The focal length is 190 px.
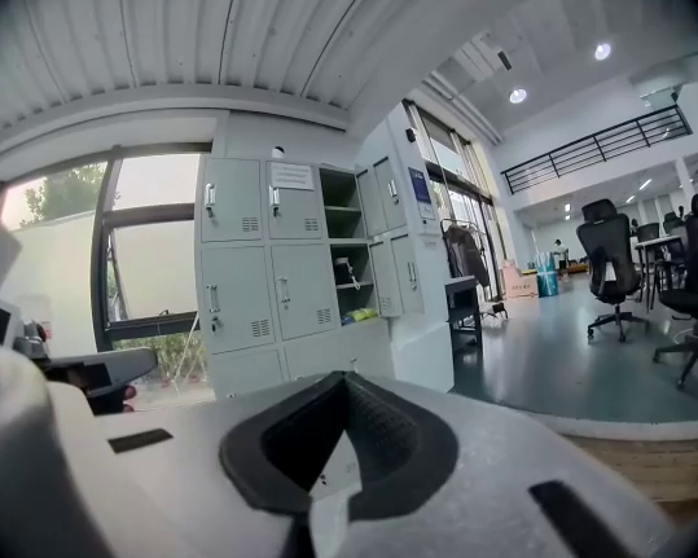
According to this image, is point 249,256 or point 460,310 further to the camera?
point 460,310

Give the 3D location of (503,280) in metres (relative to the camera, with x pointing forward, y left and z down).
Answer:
(3.673, -3.388, 0.032)

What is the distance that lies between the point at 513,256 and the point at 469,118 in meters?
3.65

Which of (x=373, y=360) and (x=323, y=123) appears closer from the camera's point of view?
(x=373, y=360)

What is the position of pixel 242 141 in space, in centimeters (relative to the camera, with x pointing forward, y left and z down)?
(119.8, 80.9, -105.6)

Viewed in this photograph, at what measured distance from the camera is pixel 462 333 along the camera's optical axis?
1.89 m

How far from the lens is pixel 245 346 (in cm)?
70.7

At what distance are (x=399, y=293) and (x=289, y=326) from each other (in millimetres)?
570

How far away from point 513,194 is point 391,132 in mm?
4607

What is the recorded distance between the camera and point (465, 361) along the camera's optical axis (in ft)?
5.24

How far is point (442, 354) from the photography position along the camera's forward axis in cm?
121.2

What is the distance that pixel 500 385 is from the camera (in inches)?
43.96

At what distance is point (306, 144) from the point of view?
1.47 m

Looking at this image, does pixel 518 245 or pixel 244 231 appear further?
pixel 518 245

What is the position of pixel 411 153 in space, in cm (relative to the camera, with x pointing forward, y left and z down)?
(220.5, -80.8, -161.6)

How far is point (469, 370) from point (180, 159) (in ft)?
10.28

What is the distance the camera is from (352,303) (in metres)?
1.30

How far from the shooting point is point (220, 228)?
2.342 feet

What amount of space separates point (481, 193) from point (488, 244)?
1.24m

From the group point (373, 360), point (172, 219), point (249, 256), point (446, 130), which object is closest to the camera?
point (249, 256)

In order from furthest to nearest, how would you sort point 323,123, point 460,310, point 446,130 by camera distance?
point 446,130, point 460,310, point 323,123

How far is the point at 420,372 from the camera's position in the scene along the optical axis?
1.11 metres

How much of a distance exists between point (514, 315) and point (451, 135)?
4282 millimetres
